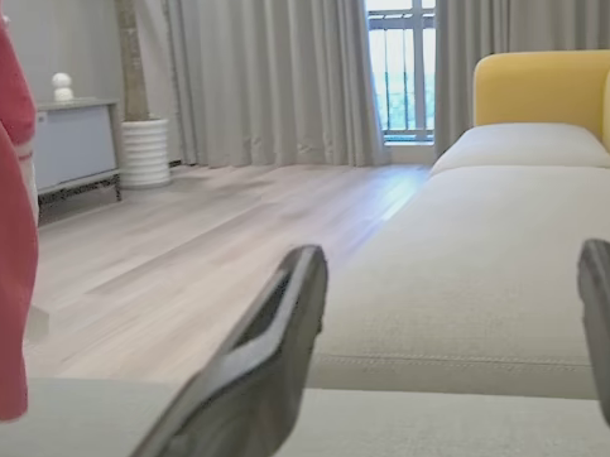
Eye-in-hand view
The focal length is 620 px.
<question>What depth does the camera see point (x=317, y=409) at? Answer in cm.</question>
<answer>48.2 cm</answer>
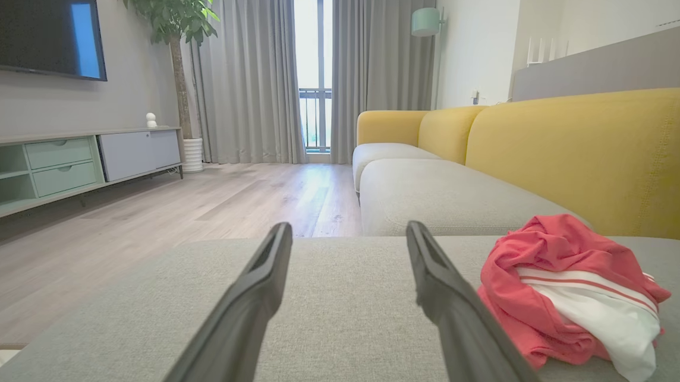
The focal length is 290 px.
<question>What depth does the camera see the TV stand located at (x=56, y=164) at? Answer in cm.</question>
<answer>163.1 cm</answer>
